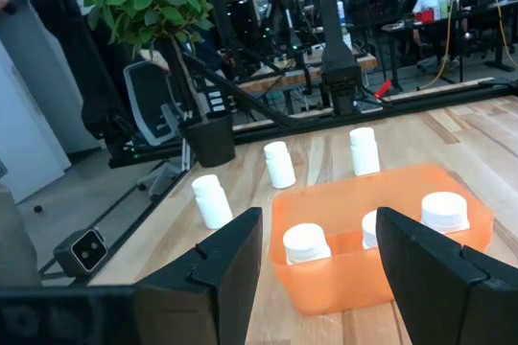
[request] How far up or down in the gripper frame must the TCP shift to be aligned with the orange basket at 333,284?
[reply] Down: 0.121 m
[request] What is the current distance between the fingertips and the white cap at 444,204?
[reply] 0.191 m
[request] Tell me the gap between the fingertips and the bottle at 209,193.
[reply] 0.345 m
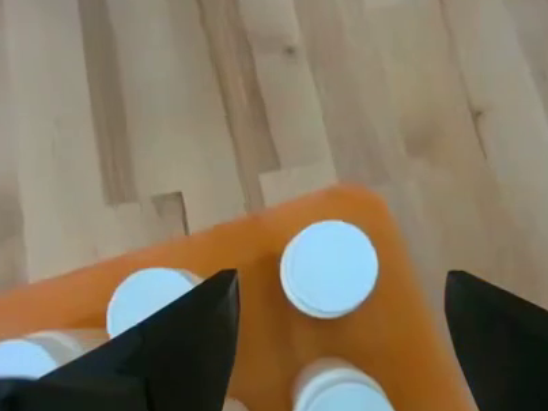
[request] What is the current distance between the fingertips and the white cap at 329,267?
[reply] 0.060 m
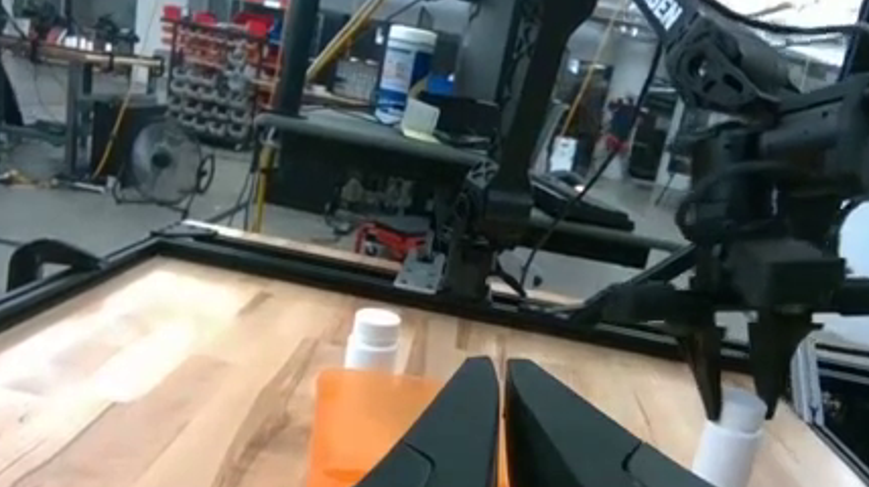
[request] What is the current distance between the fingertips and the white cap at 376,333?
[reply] 0.392 m
